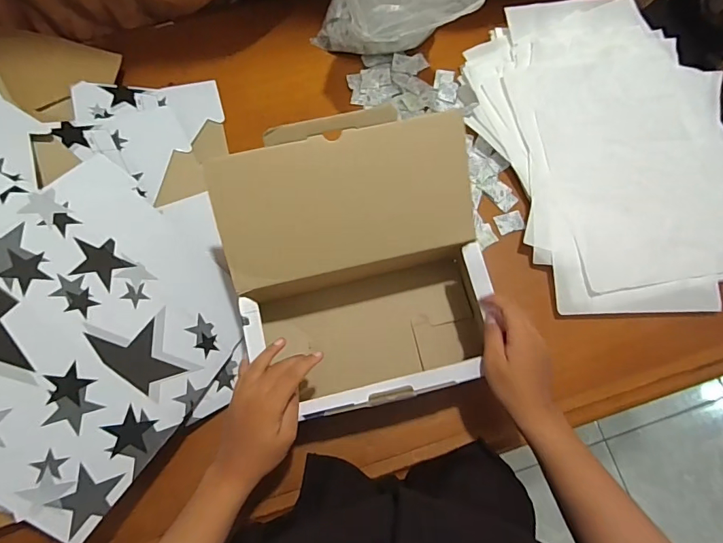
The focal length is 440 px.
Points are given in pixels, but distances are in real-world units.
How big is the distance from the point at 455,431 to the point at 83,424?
0.415 meters

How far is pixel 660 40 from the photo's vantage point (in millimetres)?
675

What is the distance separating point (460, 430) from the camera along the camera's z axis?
54.8 centimetres

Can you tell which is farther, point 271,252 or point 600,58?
point 600,58

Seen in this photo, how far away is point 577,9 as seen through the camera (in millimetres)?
677

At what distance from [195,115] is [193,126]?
0.94 inches

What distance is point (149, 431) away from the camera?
469 millimetres

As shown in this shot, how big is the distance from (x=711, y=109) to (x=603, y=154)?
172mm

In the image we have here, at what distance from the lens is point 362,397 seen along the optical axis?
469 mm

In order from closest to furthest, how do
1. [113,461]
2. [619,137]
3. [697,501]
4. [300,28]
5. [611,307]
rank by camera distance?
[113,461] < [611,307] < [619,137] < [300,28] < [697,501]

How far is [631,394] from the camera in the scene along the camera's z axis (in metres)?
0.567

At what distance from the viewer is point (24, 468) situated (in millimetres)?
410

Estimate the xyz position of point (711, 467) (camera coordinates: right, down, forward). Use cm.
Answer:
(95.1, 53.3, 122.9)

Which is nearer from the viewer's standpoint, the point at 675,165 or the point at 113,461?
the point at 113,461

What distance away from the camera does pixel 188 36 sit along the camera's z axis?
0.715 metres

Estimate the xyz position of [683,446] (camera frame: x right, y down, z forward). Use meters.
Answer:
(0.896, 0.488, 1.254)

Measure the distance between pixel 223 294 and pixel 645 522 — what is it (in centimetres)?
48.8

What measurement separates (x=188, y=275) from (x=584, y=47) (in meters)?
0.661

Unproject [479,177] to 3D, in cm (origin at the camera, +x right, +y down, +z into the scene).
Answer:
(16.9, -13.5, 63.3)

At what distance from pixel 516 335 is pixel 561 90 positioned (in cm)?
41.6

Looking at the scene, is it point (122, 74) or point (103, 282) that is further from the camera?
point (122, 74)

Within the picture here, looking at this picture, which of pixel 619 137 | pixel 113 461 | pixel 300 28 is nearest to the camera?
pixel 113 461

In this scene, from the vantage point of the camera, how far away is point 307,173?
0.463 m
